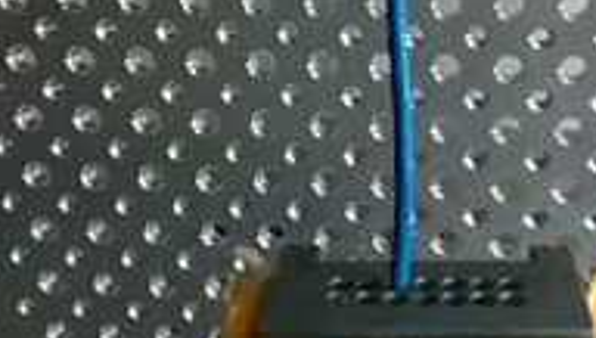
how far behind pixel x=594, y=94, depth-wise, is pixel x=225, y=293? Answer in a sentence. Pixel x=225, y=293 is farther from the camera than pixel x=594, y=94 by 46 mm.
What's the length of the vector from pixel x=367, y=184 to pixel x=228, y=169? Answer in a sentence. The direct distance between pixel x=367, y=184 and pixel x=228, y=169 works out to 47 mm.
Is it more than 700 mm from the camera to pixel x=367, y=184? No.
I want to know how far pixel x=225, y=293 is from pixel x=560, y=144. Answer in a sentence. Between pixel x=225, y=293 and pixel x=560, y=144, the distance is 128 mm.
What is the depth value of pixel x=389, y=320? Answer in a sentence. The range from the camera to pixel x=389, y=320 is 115 mm.
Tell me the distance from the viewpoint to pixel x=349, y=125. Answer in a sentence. Seen from the camera, pixel x=349, y=125 lies at a depth of 306 mm.
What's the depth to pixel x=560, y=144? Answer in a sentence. The distance between the lens and pixel x=560, y=144 is 294 mm.
